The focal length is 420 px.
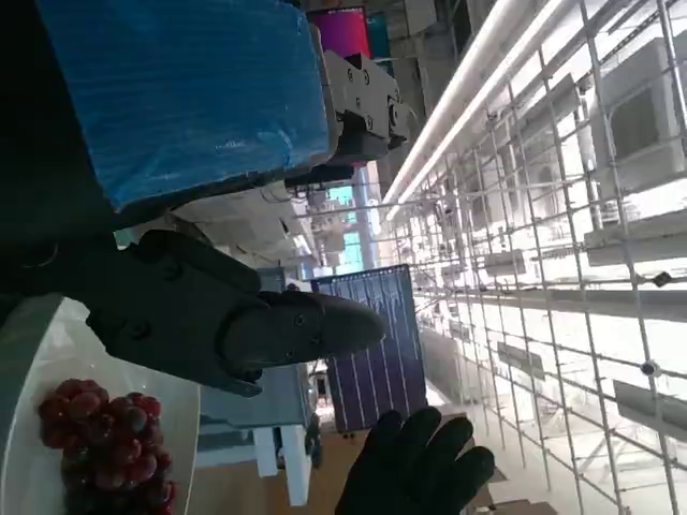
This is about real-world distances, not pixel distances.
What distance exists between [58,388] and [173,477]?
0.485ft

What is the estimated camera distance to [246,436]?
1387 mm

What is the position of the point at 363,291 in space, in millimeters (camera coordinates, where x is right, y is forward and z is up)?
(77, 1519, -112)

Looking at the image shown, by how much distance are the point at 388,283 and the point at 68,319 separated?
4.132 feet

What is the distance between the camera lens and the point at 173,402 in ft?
1.356

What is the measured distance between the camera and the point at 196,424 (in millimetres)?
415

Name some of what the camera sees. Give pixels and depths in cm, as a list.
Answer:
- grapes (102, 441): 27.6 cm

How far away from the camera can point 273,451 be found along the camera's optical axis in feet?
4.221

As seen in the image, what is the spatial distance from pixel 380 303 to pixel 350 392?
362 mm

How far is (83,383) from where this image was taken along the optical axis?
29.8 centimetres

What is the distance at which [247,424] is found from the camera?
1182 millimetres

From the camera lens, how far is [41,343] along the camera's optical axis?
0.223 m

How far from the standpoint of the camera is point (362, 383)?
157.9 cm

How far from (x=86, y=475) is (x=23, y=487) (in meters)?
0.041

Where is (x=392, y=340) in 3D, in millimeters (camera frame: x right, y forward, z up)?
(185, 1553, -296)
